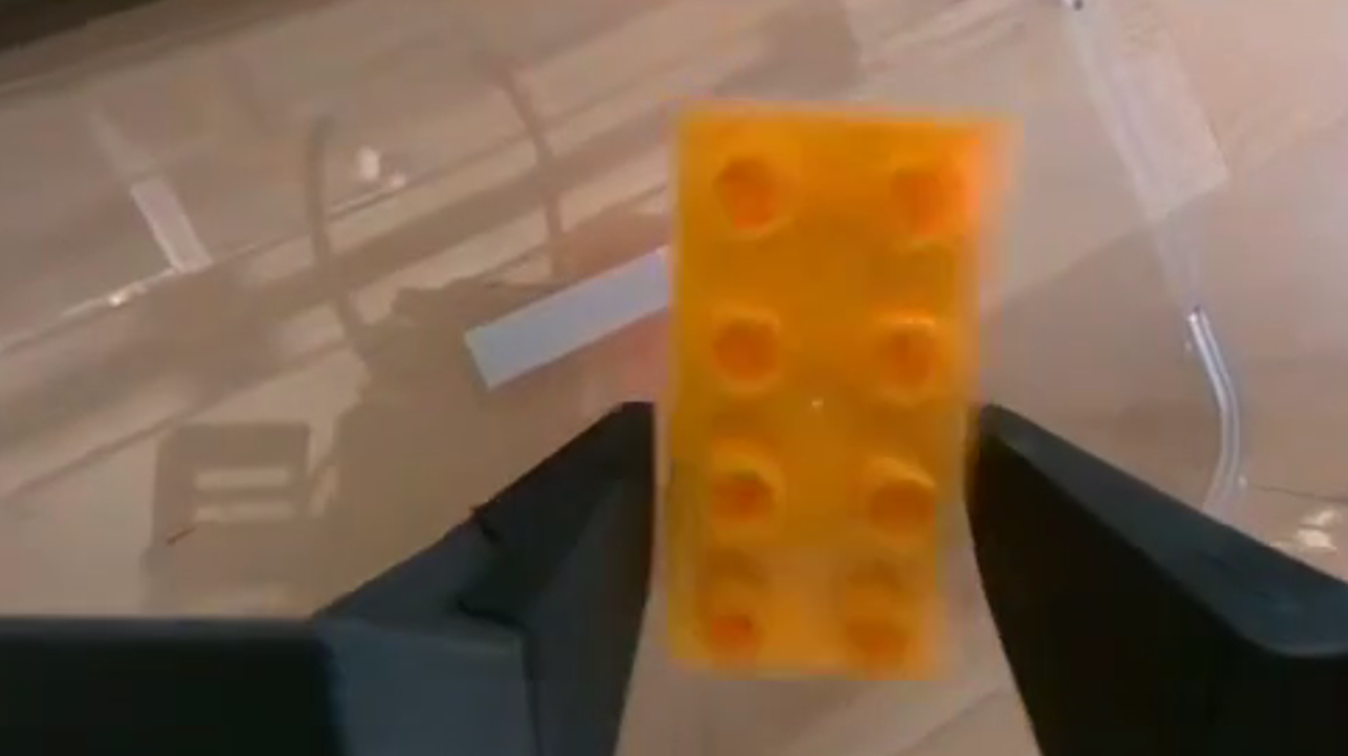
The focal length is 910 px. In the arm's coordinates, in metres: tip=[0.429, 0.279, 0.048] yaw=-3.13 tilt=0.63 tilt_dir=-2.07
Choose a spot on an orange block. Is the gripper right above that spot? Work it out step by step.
Orange block: pixel (824, 386)
Spot straight below the gripper: (803, 455)
Gap right in the image ≈ -0.004 m
Gap up in the image ≈ 0.006 m
Image right, in the arm's axes = (cos(yaw), sin(yaw)) = (cos(-3.13), sin(-3.13)) = (-1.000, -0.012)
Image up, in the arm's axes = (-sin(yaw), cos(yaw)) = (0.012, -1.000)
Move = gap right × image right + gap up × image up = -0.004 × (-1.000, -0.012) + 0.006 × (0.012, -1.000) = (0.004, -0.006) m
Goal = tip + move = (0.429, 0.279) + (0.004, -0.006) = (0.433, 0.273) m
Length of the move = √(0.004² + (-0.006)²) = 0.007 m
Lined up (within 0.02 m)? 0.007 < 0.02, so yes
